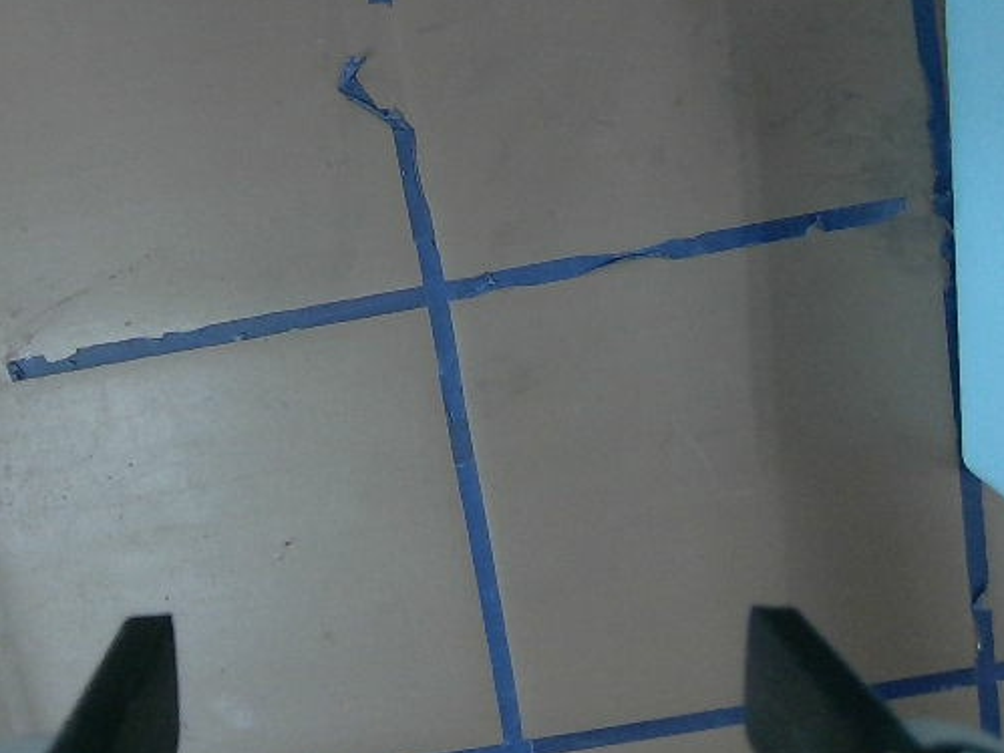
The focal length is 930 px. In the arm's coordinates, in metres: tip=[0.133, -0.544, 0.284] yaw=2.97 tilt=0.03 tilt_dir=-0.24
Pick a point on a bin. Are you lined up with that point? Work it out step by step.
Bin: at (986, 154)
Going straight down, the gripper lands at: (433, 360)
Gap right in the picture ~ 0.239 m
Gap up in the picture ~ 0.092 m
Picture right, in the arm's axes = (cos(yaw), sin(yaw)) = (cos(2.97), sin(2.97)) = (-0.985, 0.171)
Picture up, in the arm's axes = (-sin(yaw), cos(yaw)) = (-0.171, -0.985)
Move = gap right * picture right + gap up * picture up = 0.239 * (-0.985, 0.171) + 0.092 * (-0.171, -0.985) = (-0.251, -0.050) m
Goal = tip + move = (0.133, -0.544) + (-0.251, -0.050) = (-0.118, -0.594) m
Distance to move = sqrt((-0.251)**2 + (-0.050)**2) = 0.256 m
Lined up (within 0.02 m)? 0.256 >= 0.02, so no
